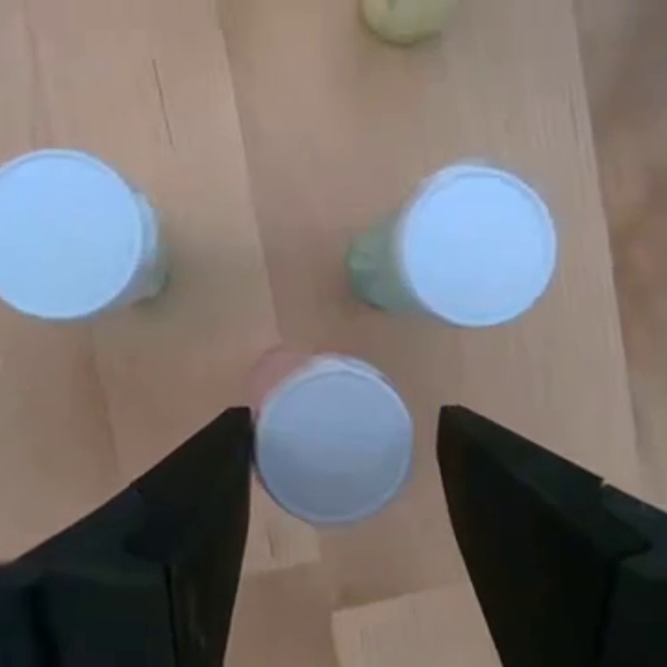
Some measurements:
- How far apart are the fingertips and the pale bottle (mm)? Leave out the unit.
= 15
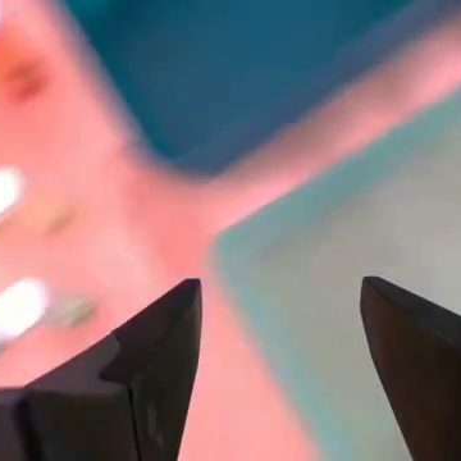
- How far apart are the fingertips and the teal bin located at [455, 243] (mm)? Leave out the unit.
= 188
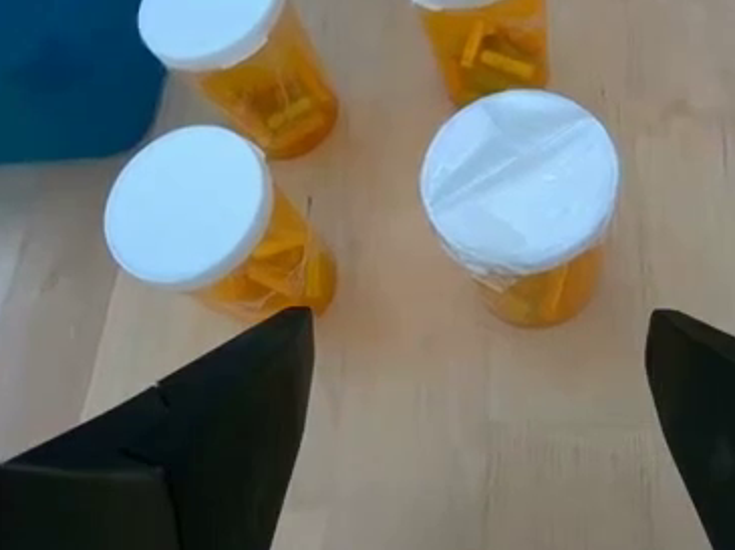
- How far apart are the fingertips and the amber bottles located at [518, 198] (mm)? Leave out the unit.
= 47
